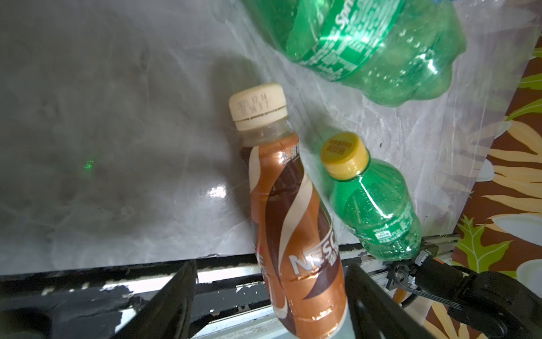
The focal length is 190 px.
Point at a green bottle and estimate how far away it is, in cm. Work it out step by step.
Pixel: (372, 205)
Opposite edges: (342, 220), (401, 174)
Apparent span = √((401 - 342)² + (220 - 174)²) = 75 px
Actual span ≈ 5.9 cm
Distance = focal length × actual span / apparent span = 190 × 5.9 / 75 = 14.9 cm
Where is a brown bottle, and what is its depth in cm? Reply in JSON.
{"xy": [293, 220], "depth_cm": 9.9}
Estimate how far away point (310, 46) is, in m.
0.092
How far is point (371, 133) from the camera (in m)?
0.203
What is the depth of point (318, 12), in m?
0.083
